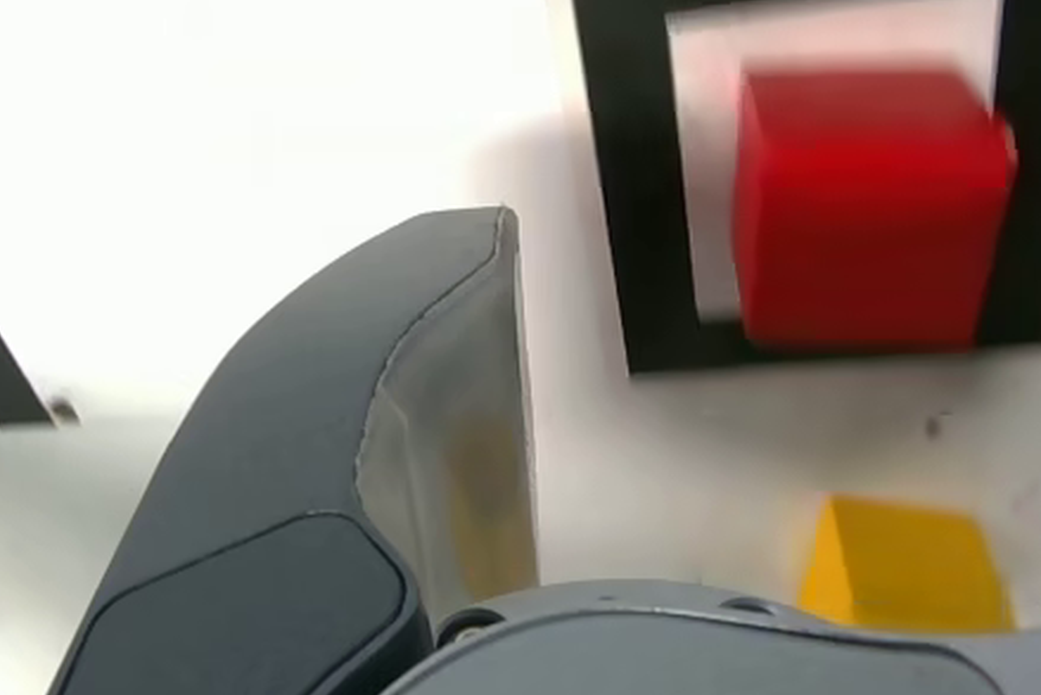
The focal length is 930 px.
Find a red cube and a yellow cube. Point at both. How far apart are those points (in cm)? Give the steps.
Red cube: at (873, 176), depth ≈ 15.1 cm
Yellow cube: at (899, 568), depth ≈ 23.0 cm
Offset across the image ≈ 9.5 cm
Depth offset = 23.0 - 15.1 = 7.9 cm
Distance = sqrt(offset across the image^2 + depth offset^2) = sqrt(9.5^2 + 7.9^2) = 12.4 cm
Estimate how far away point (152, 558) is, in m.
0.074
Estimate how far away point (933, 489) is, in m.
0.241
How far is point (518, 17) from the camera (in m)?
0.186
